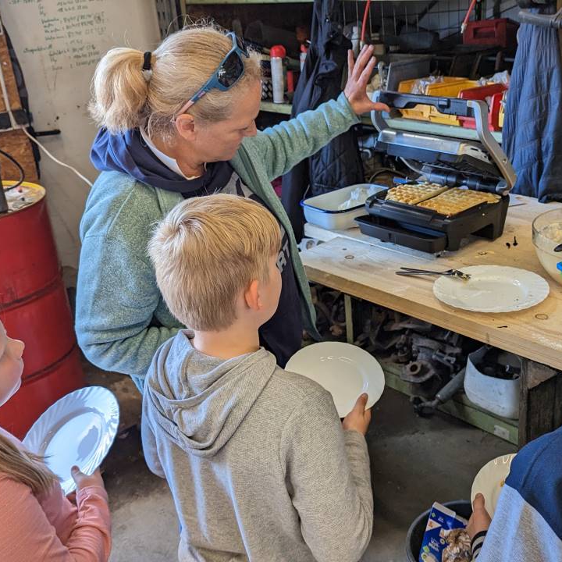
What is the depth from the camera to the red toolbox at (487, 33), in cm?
317.2
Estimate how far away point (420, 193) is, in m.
2.096
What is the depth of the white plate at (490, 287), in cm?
177.4
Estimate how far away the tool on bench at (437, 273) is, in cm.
190.6
